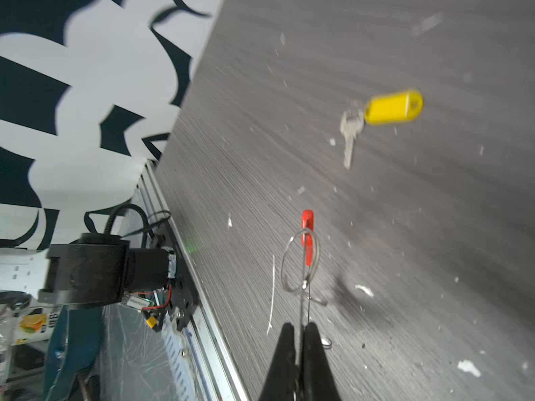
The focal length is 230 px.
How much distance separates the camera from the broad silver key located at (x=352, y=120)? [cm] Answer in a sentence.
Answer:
The estimated depth of the broad silver key located at (x=352, y=120) from the camera is 22.0 centimeters.
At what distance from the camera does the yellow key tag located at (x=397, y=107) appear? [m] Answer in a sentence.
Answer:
The yellow key tag located at (x=397, y=107) sits 0.191 meters from the camera.
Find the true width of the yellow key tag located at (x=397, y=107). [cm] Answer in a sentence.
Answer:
To fit around the yellow key tag located at (x=397, y=107), the fingers should spread 2.5 centimeters.
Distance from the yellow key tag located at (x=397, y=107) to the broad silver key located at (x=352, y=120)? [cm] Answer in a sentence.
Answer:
distance from the broad silver key located at (x=352, y=120) to the yellow key tag located at (x=397, y=107) is roughly 4.3 centimeters
